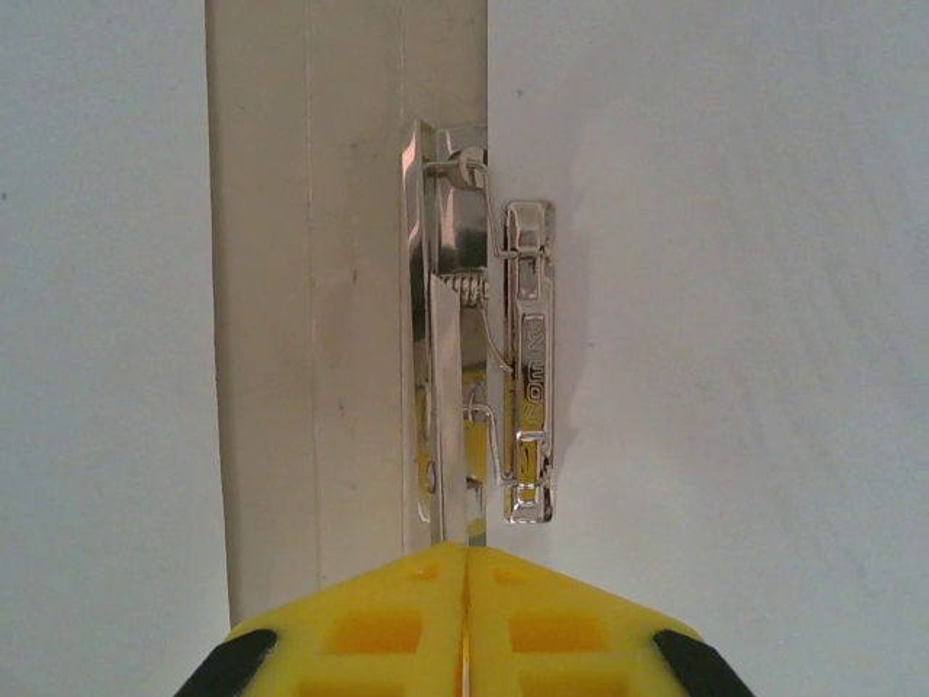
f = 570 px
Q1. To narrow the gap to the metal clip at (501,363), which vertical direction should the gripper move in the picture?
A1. Up

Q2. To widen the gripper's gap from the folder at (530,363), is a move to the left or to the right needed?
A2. Left

